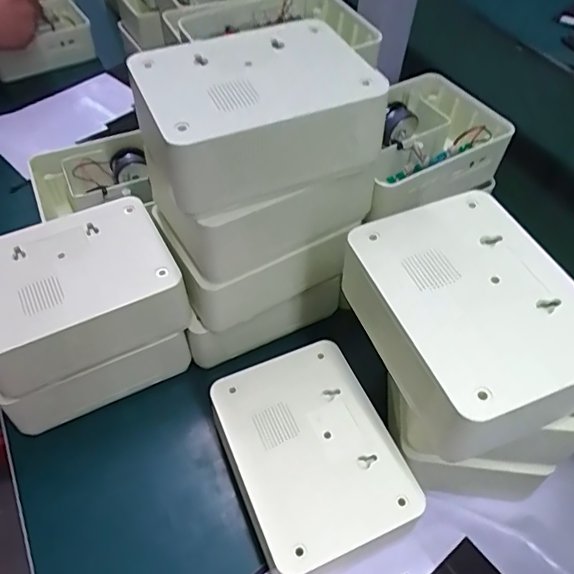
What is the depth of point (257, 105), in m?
0.30
